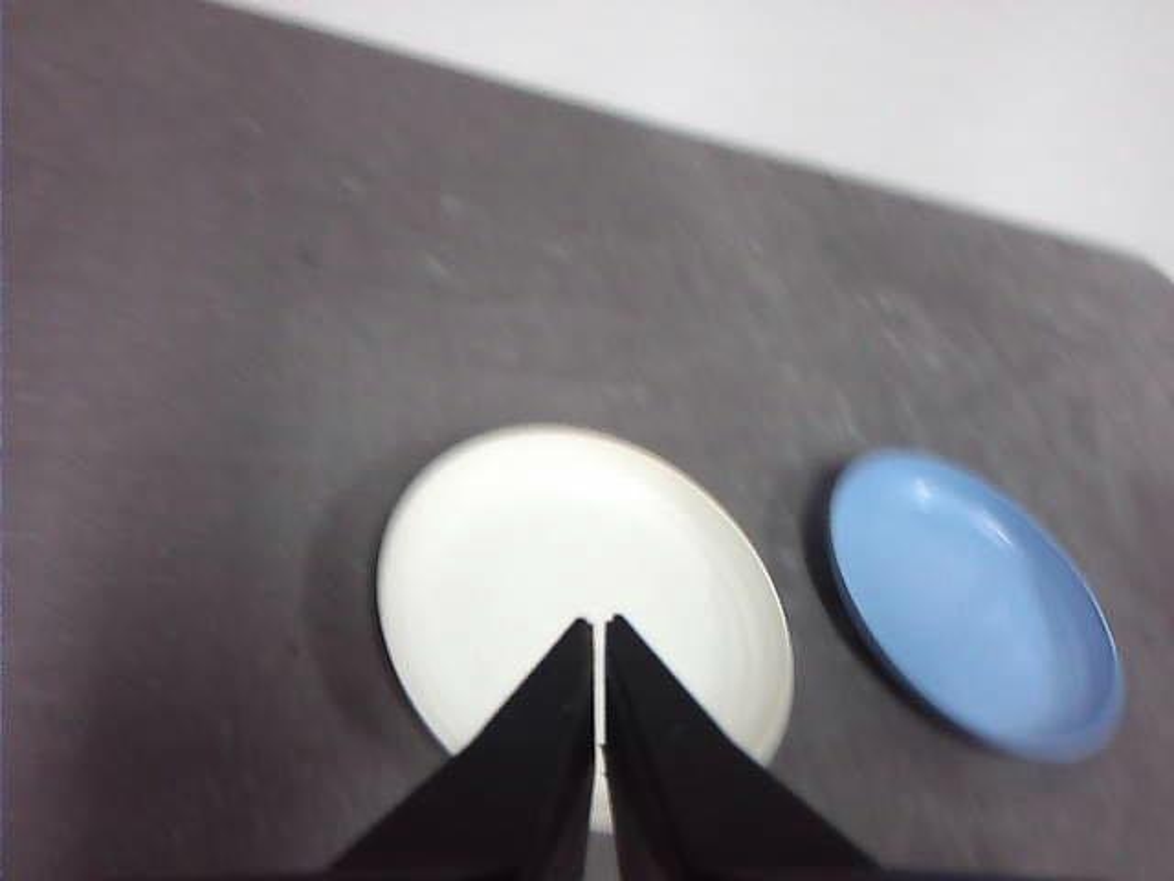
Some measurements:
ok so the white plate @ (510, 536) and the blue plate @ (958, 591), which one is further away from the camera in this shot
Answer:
The blue plate
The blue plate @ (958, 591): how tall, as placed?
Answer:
About 21 millimeters
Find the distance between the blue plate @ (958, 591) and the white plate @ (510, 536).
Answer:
About 290 millimeters
